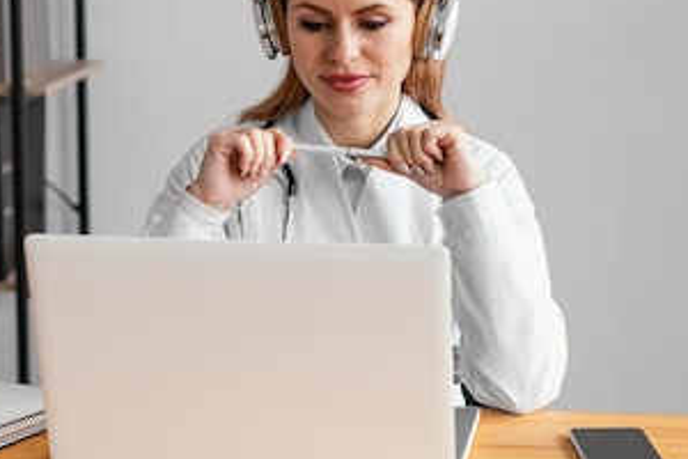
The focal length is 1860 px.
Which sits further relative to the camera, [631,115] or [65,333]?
[631,115]

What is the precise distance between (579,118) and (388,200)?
4.45 ft

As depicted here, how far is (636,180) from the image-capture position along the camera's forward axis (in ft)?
12.2

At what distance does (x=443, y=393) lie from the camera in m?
1.83

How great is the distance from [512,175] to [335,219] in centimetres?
24

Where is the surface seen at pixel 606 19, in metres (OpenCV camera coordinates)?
(0.51, -0.41, 3.64)

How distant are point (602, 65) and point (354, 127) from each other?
1336 millimetres

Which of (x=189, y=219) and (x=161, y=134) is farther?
(x=161, y=134)

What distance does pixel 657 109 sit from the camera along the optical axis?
366 centimetres

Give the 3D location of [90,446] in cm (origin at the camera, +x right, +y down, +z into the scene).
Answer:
(-26, 22, 194)

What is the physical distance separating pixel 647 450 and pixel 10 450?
0.70 meters

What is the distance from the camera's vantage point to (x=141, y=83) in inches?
151

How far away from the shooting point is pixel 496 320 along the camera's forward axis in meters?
2.23

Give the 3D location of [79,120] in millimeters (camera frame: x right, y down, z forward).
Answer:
(-544, -224, 3822)

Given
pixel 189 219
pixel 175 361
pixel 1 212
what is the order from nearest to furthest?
pixel 175 361 < pixel 189 219 < pixel 1 212

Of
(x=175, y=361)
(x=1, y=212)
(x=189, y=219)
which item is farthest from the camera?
(x=1, y=212)

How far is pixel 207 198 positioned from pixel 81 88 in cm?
161

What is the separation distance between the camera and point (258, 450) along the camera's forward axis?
6.22 feet

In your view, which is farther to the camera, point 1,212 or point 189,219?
point 1,212

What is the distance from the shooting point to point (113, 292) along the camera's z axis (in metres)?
1.86

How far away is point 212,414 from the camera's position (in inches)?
74.3

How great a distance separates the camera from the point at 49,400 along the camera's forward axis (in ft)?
6.31

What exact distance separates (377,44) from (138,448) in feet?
2.18
